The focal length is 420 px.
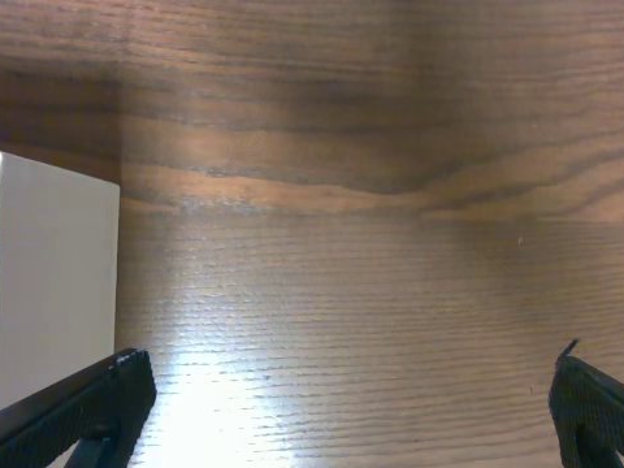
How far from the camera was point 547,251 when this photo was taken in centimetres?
25.7

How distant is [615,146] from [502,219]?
0.315 feet

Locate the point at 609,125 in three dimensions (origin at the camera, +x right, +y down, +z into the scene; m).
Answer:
(0.196, -0.072, 0.261)

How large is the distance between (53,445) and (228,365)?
0.173 meters

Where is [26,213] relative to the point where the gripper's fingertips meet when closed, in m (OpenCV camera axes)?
(-0.099, -0.041, 0.047)

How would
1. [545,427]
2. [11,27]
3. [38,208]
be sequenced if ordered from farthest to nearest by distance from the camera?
[545,427]
[11,27]
[38,208]

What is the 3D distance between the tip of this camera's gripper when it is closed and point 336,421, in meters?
0.167

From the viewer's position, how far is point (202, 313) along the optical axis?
23.6 centimetres

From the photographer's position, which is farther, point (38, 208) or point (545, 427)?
point (545, 427)

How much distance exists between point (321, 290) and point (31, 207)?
0.473ft

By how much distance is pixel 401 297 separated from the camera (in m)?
0.247

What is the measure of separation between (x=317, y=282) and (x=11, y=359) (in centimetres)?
14.4

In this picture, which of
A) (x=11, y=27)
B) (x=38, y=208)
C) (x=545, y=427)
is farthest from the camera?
(x=545, y=427)

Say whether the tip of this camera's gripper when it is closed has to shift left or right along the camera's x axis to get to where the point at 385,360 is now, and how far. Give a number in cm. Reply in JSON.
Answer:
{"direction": "right", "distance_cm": 3.6}

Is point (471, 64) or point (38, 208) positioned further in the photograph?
point (471, 64)

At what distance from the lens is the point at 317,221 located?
0.242 meters

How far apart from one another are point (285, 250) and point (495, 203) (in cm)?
13.2

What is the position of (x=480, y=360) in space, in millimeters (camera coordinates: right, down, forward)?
(104, 78, 252)

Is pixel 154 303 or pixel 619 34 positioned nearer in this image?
pixel 154 303

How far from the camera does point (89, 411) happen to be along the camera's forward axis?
78 mm

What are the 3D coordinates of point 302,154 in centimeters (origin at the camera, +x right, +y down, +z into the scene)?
(-0.5, -4.5, 24.1)

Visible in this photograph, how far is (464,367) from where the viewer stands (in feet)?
0.825

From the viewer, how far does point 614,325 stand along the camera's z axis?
0.262 m

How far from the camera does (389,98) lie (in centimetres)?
24.6

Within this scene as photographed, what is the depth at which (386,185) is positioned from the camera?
9.69 inches

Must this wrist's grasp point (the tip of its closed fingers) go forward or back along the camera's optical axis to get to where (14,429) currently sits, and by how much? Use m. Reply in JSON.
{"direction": "back", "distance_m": 0.032}

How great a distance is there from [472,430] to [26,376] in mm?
232
